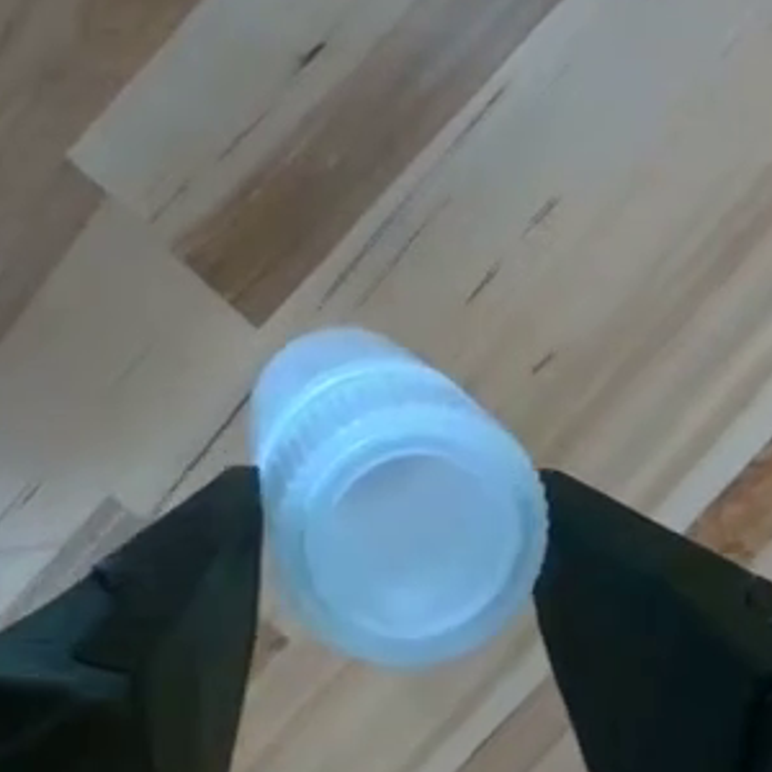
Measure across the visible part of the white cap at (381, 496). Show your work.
True size ≈ 3.0 cm
Endpoints: (267, 514), (536, 472)
Size in the image = sqrt((536 - 267)^2 + (514 - 472)^2) = 272 px
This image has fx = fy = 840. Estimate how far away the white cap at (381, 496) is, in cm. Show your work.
Depth = focal length * true size / size in the image = 840 * 3.0 / 272 = 9.3 cm
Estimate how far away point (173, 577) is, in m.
0.07
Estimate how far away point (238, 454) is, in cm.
14.5
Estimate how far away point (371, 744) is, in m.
0.16
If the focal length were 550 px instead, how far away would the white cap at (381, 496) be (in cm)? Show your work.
Depth = focal length * true size / size in the image = 550 * 3.0 / 272 = 6.1 cm
